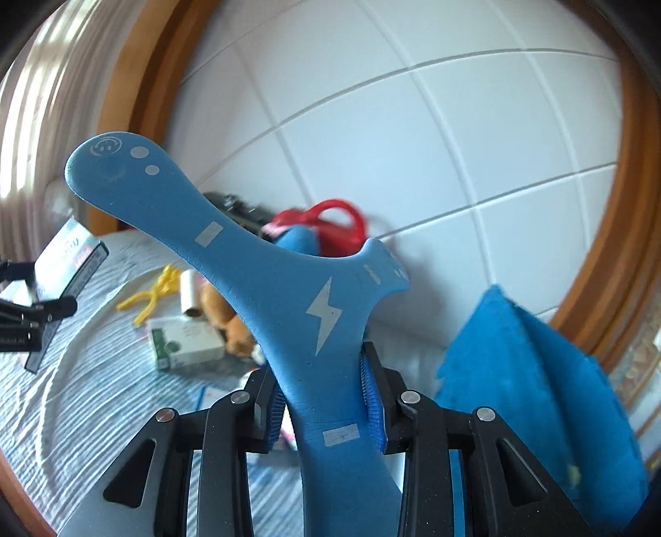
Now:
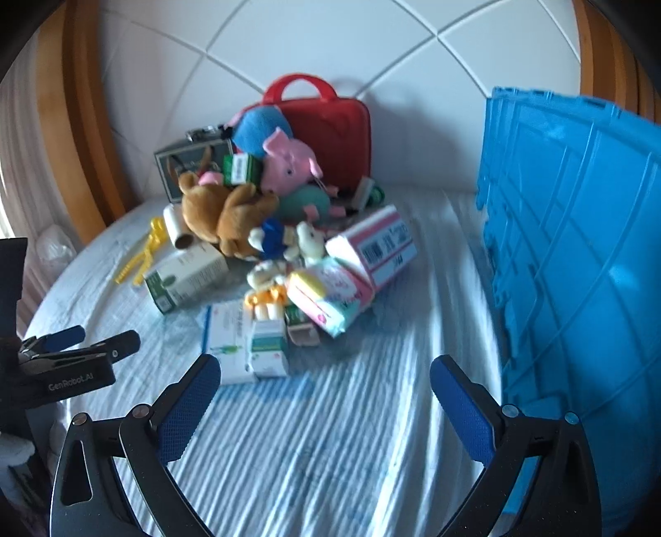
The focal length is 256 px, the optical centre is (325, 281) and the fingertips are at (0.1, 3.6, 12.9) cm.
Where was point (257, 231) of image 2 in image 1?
[262, 347]
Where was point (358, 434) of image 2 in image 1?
[294, 517]
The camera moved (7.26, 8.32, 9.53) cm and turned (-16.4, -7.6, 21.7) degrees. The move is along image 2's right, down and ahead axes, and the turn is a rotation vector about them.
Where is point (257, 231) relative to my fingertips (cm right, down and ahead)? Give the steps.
Same point in image 1: (262, 347)
Lens distortion: small
Without the rotation = (262, 347) rotated by (16.4, 7.6, -21.7) degrees = (312, 285)
Shift in x = 312 - 257 = 55 px
Pixels from centre = 312 - 325 = -13 px
Depth = (focal length * move right - pixels from centre * move ahead) / shift = (256 * 7.26 - (-13) * 9.53) / 55 = (1858.56 - (-123.89)) / 55 = 1982.45 / 55 = 36.0 cm
Right of the camera: about -9.9 cm
Down from the camera: about -7.3 cm
From the fingertips = (right, down, depth) - fingertips = (-9.9, -7.3, 36.0) - (0.1, 3.6, 12.9) = (-10.0, -10.9, 23.1) cm
Would the fingertips close on that exact spot? no
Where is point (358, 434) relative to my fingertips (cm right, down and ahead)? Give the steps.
Same point in image 1: (294, 517)
Lens distortion: too large to triangulate
Estimated depth: about 22.5 cm
Right of the camera: about 3.4 cm
Down from the camera: about 15.5 cm
From the fingertips = (right, down, depth) - fingertips = (3.4, 15.5, 22.5) - (0.1, 3.6, 12.9) = (3.3, 11.9, 9.6) cm
Would the fingertips close on that exact spot? no
